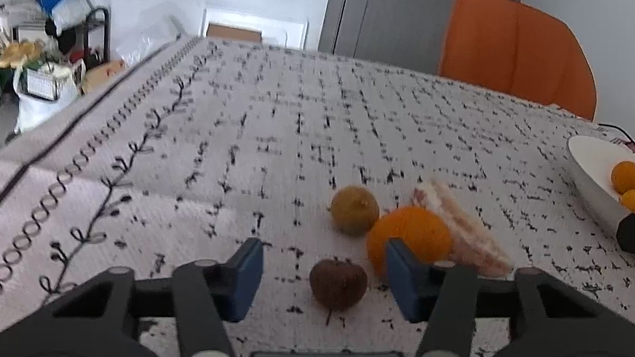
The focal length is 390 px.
Going straight from the small dark red-brown fruit seen at (337, 282) to the brown-green fruit seen at (353, 209) covers 5.7 cm.
The camera's distance to the small dark red-brown fruit seen at (337, 282) comes out to 16.4 cm.
The picture puts the brown-green fruit seen at (353, 209) at a depth of 21.4 cm.
